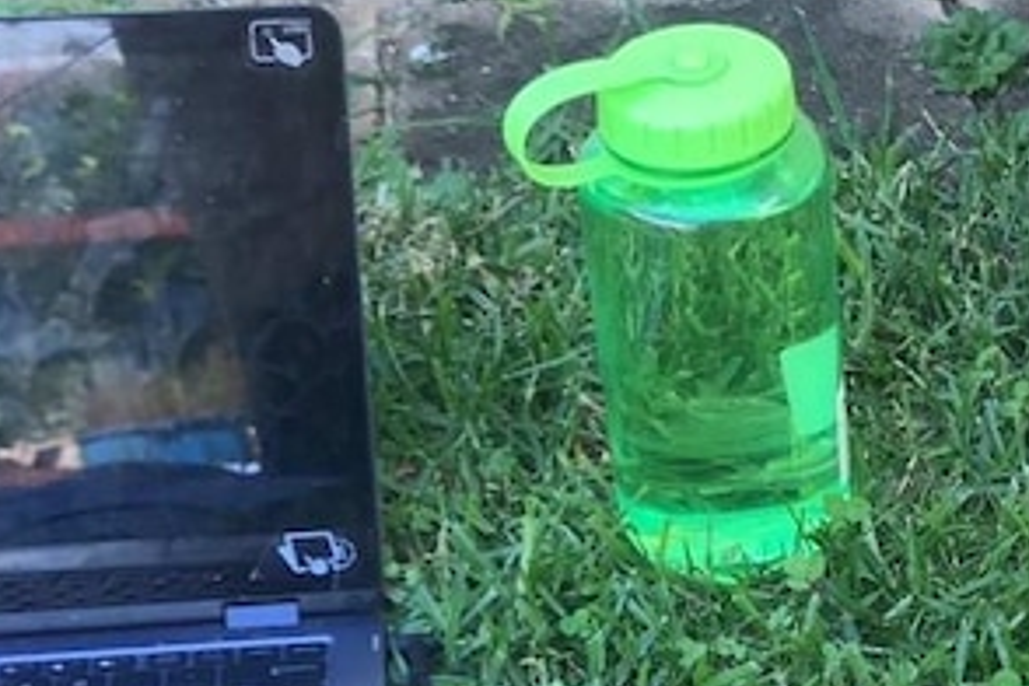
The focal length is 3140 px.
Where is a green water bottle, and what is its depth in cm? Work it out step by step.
Position in the image: (708, 292)
Opposite edges: (666, 33), (750, 565)
Span in the image = √((750 - 666)² + (565 - 33)²) = 539 px
Actual span ≈ 19.5 cm
Distance from the camera = focal length × actual span / span in the image = 3140 × 19.5 / 539 = 113.6 cm
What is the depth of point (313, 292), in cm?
102.9
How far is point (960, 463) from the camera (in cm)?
117.2
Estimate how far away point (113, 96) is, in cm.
100.3
